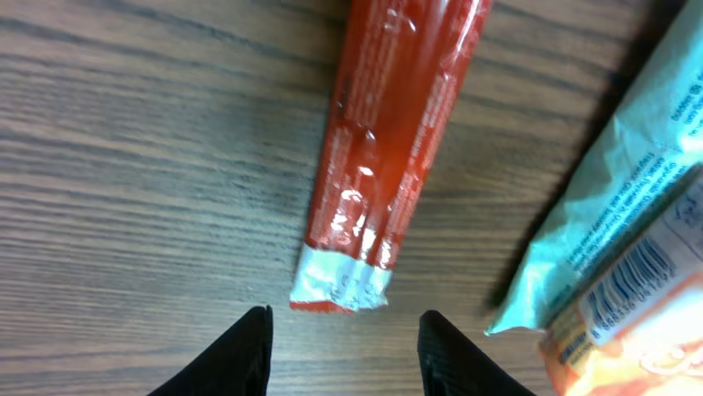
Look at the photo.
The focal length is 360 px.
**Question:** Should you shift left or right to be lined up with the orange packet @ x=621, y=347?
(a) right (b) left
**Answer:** a

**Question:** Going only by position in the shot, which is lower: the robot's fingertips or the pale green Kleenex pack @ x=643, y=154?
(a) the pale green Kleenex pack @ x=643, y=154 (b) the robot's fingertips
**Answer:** b

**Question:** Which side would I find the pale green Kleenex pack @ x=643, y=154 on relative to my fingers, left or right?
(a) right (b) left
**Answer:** a

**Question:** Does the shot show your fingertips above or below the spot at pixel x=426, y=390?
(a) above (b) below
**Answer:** a

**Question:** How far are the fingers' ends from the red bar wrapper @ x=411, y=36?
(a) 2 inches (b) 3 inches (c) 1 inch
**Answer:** b

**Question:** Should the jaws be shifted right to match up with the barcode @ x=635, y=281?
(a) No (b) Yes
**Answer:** b

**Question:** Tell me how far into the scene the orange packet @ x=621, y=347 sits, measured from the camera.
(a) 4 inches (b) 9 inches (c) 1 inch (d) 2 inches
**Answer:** a

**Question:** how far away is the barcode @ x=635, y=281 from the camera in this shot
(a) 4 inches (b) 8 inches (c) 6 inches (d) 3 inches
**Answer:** a

